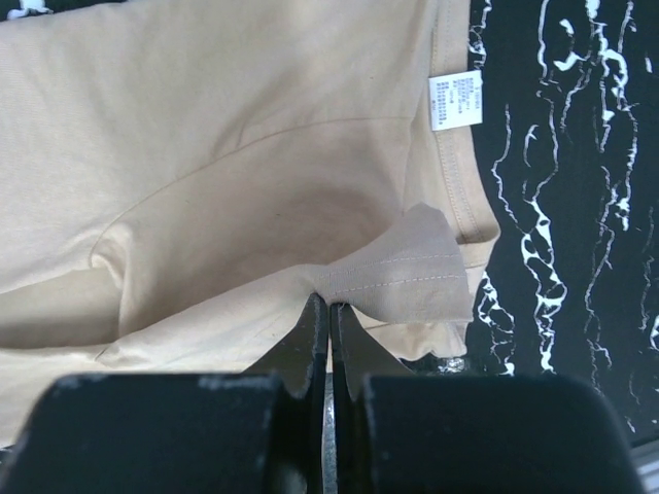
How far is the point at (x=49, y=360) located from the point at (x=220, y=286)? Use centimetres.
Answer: roughly 11.1 centimetres
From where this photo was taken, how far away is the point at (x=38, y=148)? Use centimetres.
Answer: roughly 21.6 centimetres
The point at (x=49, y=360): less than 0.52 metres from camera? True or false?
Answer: true
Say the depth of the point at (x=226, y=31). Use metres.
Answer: roughly 0.216 metres
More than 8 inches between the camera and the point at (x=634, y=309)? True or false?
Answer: true
